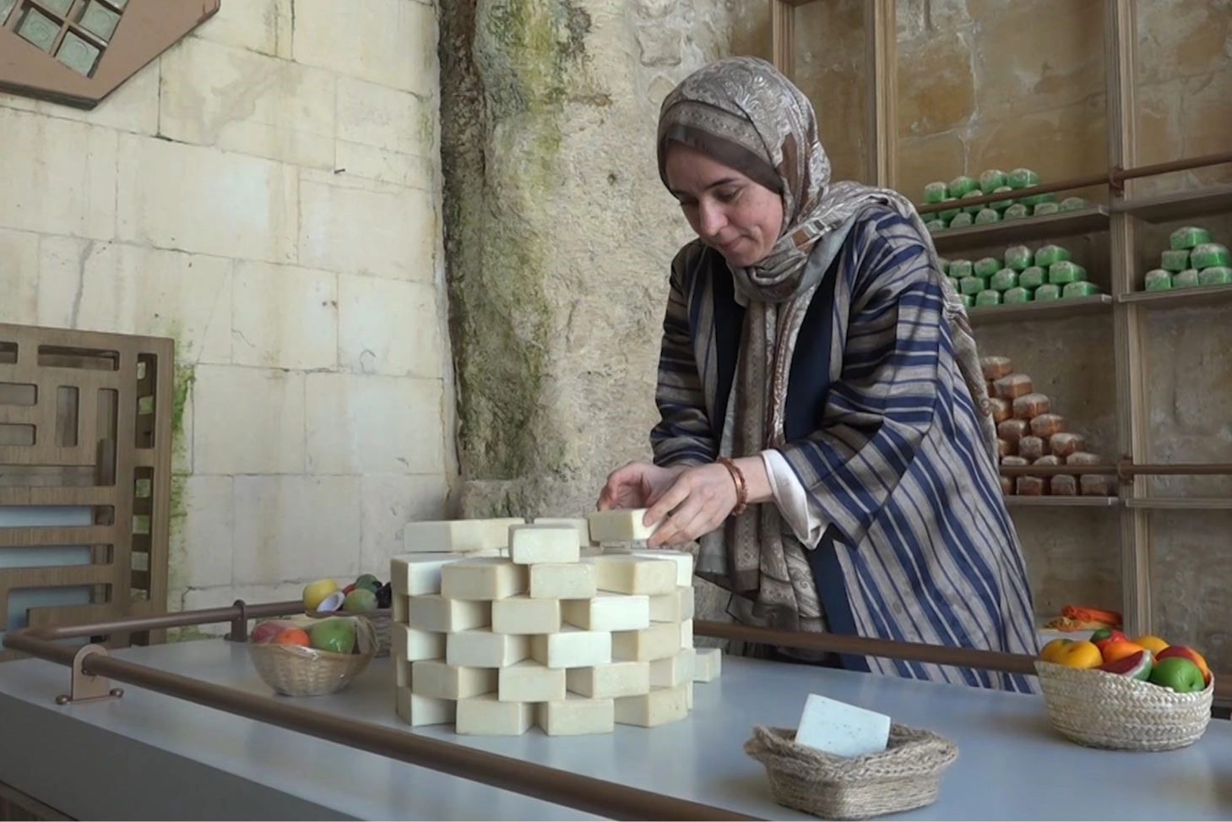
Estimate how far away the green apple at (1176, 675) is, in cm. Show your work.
Opposite edges: (1151, 667), (1205, 685)
Actual span ≈ 5.2 cm
Span in pixels = √((1205 - 1151)² + (685 - 667)²) = 57 px
Focal length ≈ 1100 px
Distance from the camera = focal length · actual span / span in pixels = 1100 · 5.2 / 57 = 100.4 cm
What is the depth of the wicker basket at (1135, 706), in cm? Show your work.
Opposite edges: (1041, 694), (1211, 717)
Actual span ≈ 15.3 cm
Span in pixels = √((1211 - 1041)² + (717 - 694)²) = 172 px
Distance from the camera = focal length · actual span / span in pixels = 1100 · 15.3 / 172 = 97.8 cm
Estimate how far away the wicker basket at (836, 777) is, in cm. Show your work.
Opposite edges: (746, 753), (958, 749)
Actual span ≈ 15.1 cm
Span in pixels = √((958 - 746)² + (753 - 749)²) = 212 px
Distance from the camera = focal length · actual span / span in pixels = 1100 · 15.1 / 212 = 78.3 cm
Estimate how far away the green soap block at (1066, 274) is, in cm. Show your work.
Opposite edges: (1048, 274), (1085, 271)
Actual span ≈ 12.7 cm
Span in pixels = √((1085 - 1048)² + (274 - 271)²) = 37 px
Distance from the camera = focal length · actual span / span in pixels = 1100 · 12.7 / 37 = 377.6 cm
